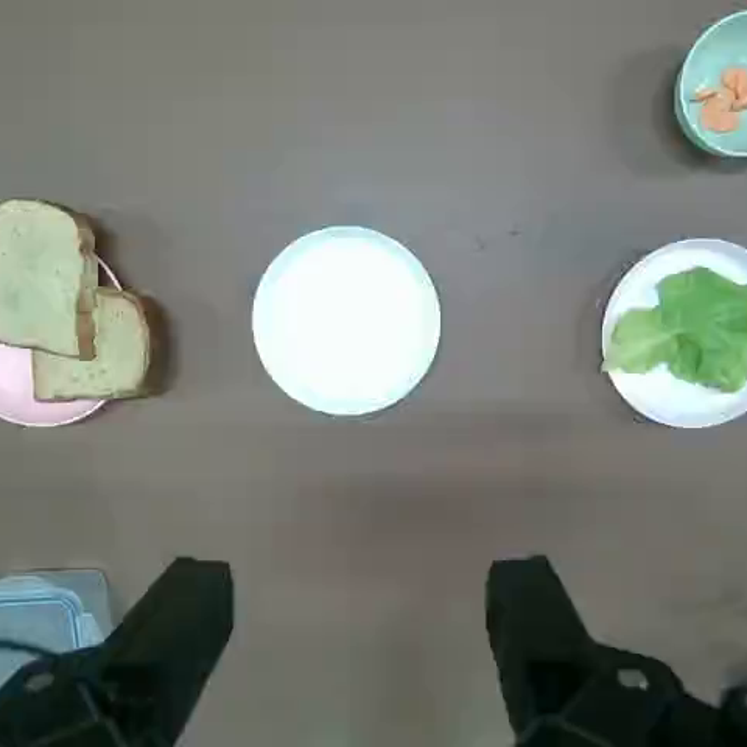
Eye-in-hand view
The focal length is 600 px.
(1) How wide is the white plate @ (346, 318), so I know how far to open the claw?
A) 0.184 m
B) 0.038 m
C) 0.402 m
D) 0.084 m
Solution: A
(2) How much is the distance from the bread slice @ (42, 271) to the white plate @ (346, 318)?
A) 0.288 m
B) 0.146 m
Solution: A
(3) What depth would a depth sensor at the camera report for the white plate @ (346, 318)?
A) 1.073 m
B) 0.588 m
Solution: B
